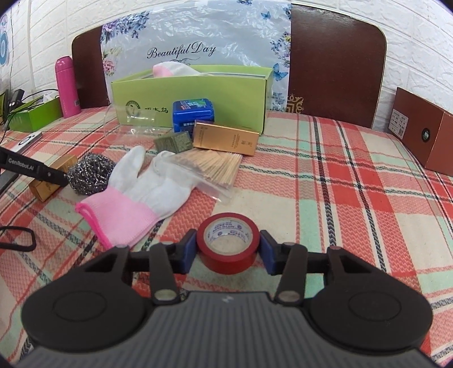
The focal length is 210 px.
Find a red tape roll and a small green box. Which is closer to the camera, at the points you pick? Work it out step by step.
Red tape roll: pixel (228, 237), depth ≈ 14.5 cm
Small green box: pixel (239, 91), depth ≈ 27.3 cm
Depths: 14.5 < 27.3
Closer to the camera: red tape roll
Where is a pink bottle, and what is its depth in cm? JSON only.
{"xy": [65, 76], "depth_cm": 42.0}
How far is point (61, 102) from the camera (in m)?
0.463
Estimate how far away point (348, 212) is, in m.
0.190
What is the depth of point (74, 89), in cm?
46.6
